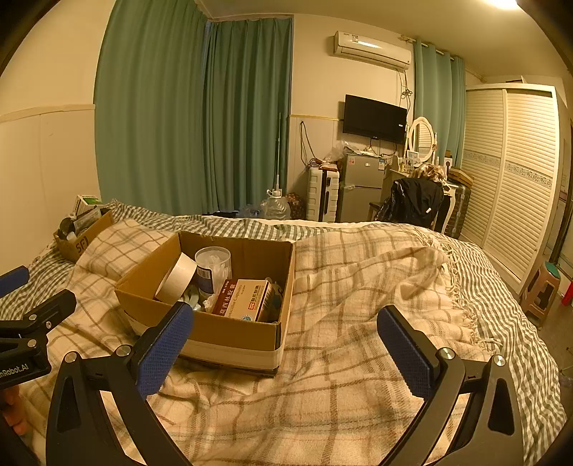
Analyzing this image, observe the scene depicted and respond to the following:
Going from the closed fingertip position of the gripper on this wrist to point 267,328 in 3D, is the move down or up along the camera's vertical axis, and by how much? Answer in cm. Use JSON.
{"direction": "down", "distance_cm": 5.2}

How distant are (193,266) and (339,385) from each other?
0.250 meters

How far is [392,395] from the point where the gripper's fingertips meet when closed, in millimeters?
135

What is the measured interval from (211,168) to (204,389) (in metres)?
2.401

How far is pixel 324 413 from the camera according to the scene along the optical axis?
0.480ft

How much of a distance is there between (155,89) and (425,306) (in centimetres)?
178.9

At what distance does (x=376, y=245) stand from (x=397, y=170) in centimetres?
205.3

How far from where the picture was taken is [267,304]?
0.295 meters

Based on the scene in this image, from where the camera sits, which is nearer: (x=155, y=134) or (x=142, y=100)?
(x=142, y=100)

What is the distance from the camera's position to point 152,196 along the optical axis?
131.3 cm

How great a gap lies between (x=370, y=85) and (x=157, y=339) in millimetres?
2671

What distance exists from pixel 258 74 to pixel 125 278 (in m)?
2.442

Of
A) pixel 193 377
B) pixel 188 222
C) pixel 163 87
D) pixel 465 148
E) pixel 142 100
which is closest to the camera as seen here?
pixel 193 377

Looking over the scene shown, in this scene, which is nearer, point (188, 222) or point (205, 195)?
point (188, 222)

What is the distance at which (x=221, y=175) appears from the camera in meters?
2.363

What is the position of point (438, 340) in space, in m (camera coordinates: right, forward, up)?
(0.179, 0.195, -0.117)

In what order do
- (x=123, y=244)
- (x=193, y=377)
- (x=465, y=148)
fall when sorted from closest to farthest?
(x=193, y=377) → (x=123, y=244) → (x=465, y=148)

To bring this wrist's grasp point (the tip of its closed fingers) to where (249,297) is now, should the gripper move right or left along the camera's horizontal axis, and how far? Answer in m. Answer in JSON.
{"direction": "left", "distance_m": 0.050}

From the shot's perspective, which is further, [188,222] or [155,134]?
[155,134]

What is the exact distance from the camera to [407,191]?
1274 millimetres

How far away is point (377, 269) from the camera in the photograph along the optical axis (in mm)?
359

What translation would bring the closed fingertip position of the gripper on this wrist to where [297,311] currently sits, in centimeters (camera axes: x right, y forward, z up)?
(1.7, 22.9, -8.3)

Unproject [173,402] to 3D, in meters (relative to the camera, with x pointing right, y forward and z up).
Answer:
(-0.132, 0.182, -0.189)

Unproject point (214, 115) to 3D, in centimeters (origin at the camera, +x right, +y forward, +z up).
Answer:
(-78.9, 205.5, 136.6)

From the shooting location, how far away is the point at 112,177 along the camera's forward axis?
34.38 inches

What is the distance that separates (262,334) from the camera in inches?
8.38

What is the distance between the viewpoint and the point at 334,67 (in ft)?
5.908
